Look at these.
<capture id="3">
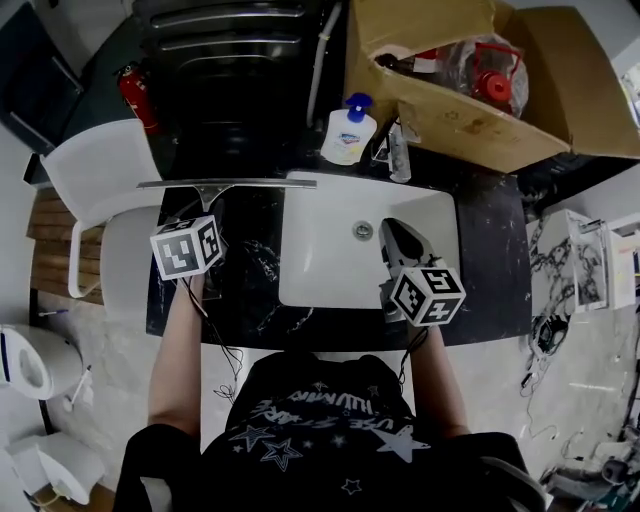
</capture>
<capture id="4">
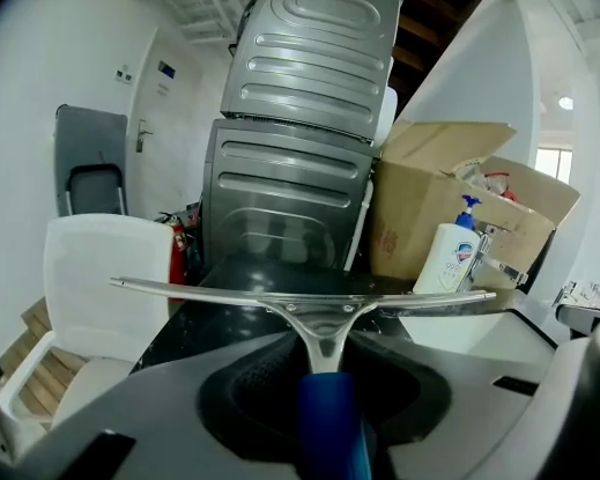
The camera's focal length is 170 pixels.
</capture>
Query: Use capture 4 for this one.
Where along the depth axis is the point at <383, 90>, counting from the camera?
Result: approx. 425 mm
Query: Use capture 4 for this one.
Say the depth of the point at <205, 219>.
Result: approx. 565 mm
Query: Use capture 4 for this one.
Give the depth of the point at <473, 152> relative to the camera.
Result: approx. 260 mm
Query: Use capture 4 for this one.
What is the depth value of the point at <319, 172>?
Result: approx. 511 mm
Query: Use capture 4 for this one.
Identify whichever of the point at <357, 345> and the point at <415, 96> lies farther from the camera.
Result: the point at <415, 96>
